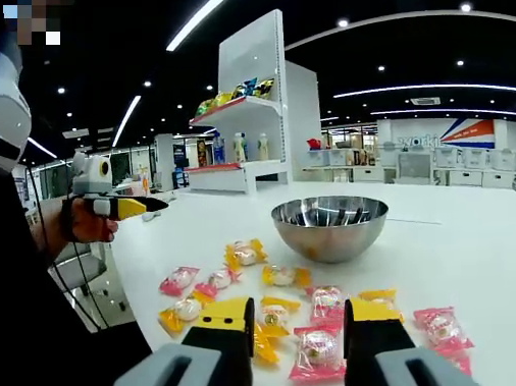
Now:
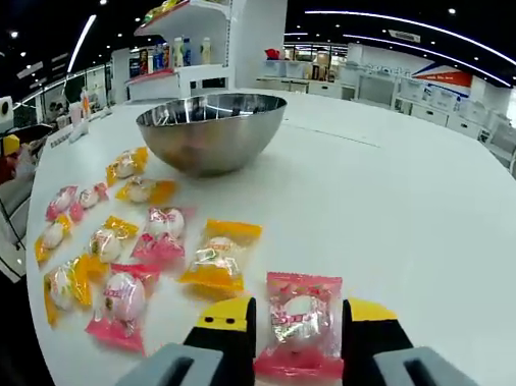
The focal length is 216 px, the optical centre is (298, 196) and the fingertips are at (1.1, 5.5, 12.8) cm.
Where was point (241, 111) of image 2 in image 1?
[346, 211]
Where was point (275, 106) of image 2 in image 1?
[377, 208]
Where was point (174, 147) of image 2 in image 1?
[315, 243]
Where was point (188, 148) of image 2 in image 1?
[326, 244]
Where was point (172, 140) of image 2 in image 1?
[312, 238]
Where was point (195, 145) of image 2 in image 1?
[332, 242]
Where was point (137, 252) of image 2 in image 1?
[314, 318]
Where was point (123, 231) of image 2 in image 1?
[285, 307]
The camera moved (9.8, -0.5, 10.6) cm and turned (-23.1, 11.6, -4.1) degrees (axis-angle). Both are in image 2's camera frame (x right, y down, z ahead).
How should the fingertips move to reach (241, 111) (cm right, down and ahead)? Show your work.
Match in image 1: (346, 211)
Lens distortion: too large to triangulate
Depth by eye ≈ 29.3 cm
Right of the camera ≈ -8.4 cm
Down from the camera ≈ -12.6 cm
From the fingertips = (right, down, depth) - fingertips = (-8.4, -12.6, 29.3) - (1.1, 5.5, 12.8) = (-9.5, -18.1, 16.5) cm
Would the fingertips close on that exact spot? no
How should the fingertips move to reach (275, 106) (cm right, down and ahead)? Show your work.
Match in image 1: (377, 208)
Lens distortion: too large to triangulate
Depth by eye ≈ 27.1 cm
Right of the camera ≈ -3.0 cm
Down from the camera ≈ -12.2 cm
From the fingertips = (right, down, depth) - fingertips = (-3.0, -12.2, 27.1) - (1.1, 5.5, 12.8) = (-4.1, -17.7, 14.3) cm
Would the fingertips close on that exact spot? no
